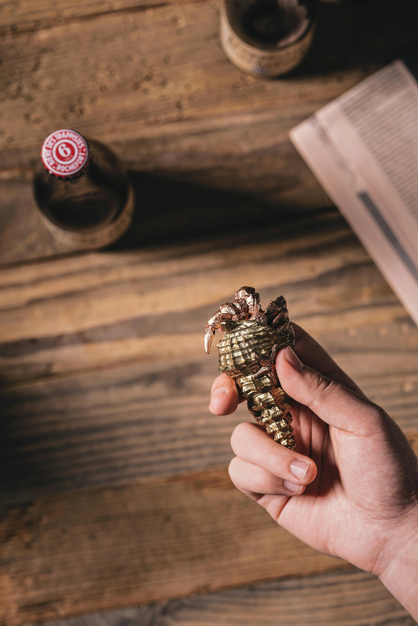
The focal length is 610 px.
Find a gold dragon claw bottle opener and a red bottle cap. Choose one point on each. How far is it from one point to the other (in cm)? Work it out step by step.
Gold dragon claw bottle opener: pixel (256, 357), depth ≈ 35.2 cm
Red bottle cap: pixel (64, 153), depth ≈ 37.5 cm
Gap across the image ≈ 16.8 cm
Depth gap = 37.5 - 35.2 = 2.3 cm
Total distance = sqrt(gap across the image^2 + depth gap^2) = sqrt(16.8^2 + 2.3^2) = 17.0 cm
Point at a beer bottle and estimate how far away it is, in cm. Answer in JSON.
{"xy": [83, 191], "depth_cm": 41.7}
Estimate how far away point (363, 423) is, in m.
0.377
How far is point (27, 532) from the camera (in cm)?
48.1
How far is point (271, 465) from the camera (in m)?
0.385
